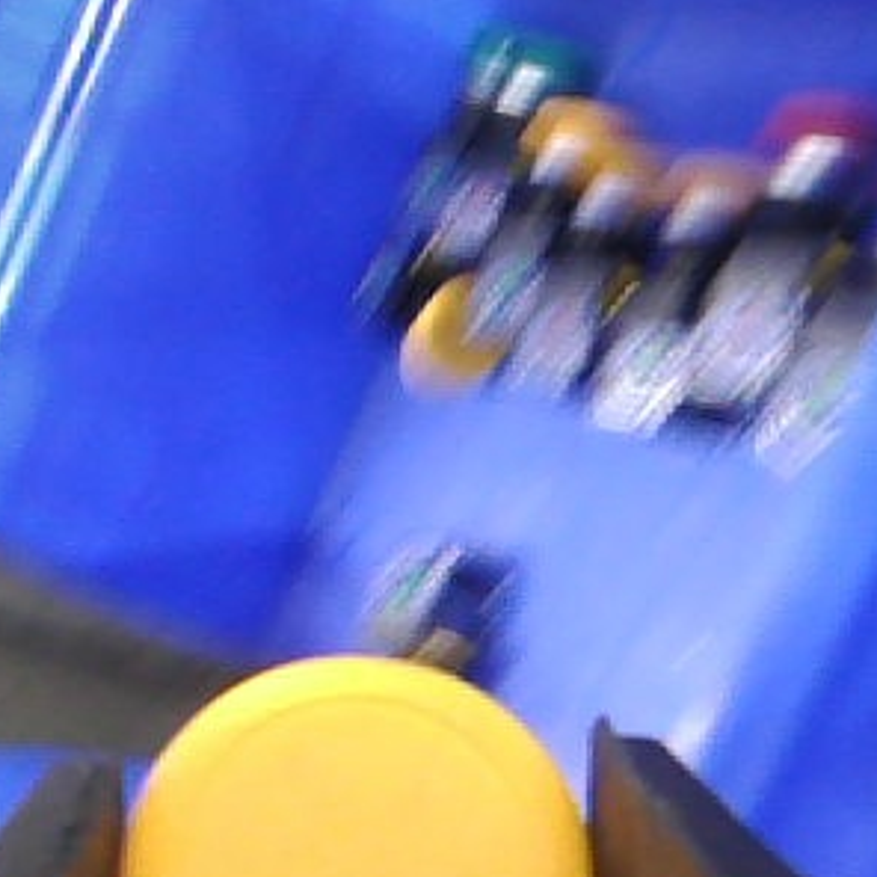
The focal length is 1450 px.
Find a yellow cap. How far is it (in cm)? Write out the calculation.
Pixel: (439, 359)
Edge pixels: (427, 307), (464, 387)
Apparent span = √((464 - 427)² + (387 - 307)²) = 88 px
Real span ≈ 3.6 cm
Depth = focal length · real span / apparent span = 1450 · 3.6 / 88 = 59.3 cm
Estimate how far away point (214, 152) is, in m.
0.559
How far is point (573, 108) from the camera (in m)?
0.537
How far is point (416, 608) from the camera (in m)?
0.514
